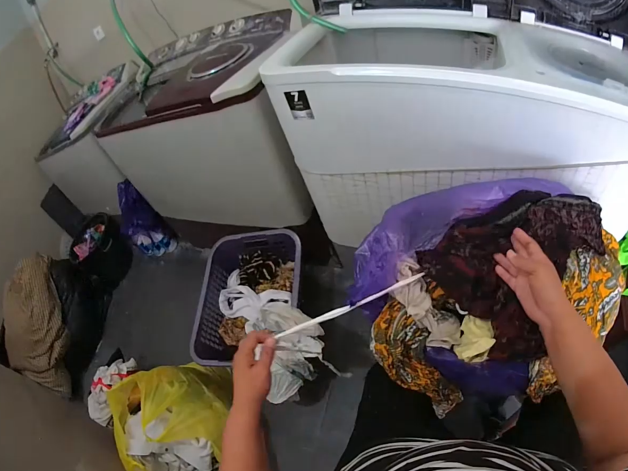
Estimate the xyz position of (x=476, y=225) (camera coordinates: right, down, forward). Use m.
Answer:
(0.249, -0.019, 0.463)

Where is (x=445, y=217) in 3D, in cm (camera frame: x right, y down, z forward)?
(22.2, -3.3, 52.5)

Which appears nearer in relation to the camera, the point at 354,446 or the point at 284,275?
the point at 354,446

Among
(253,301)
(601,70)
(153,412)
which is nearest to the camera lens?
(601,70)

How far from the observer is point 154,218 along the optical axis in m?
1.687

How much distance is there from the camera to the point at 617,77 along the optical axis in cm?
42.5

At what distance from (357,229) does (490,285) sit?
0.593 metres

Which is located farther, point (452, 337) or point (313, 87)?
point (313, 87)

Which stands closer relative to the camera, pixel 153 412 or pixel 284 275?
pixel 153 412

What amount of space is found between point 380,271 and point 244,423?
332mm

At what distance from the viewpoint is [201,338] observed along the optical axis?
1182 mm

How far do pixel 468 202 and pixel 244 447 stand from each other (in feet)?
1.765

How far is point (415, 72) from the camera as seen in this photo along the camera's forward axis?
51.9cm

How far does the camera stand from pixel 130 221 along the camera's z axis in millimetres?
1643

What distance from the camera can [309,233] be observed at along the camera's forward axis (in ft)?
4.965

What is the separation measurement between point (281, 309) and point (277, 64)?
0.723 metres

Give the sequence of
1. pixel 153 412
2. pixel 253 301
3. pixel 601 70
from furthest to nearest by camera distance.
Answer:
pixel 253 301 → pixel 153 412 → pixel 601 70

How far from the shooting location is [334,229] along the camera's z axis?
1.110 m

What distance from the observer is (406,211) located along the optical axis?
0.618 metres

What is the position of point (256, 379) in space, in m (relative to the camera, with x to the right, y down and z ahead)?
(-0.092, 0.204, 0.438)

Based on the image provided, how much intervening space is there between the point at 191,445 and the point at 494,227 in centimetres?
104.1

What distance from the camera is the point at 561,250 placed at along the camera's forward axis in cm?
37.7

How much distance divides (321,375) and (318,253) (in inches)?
21.84
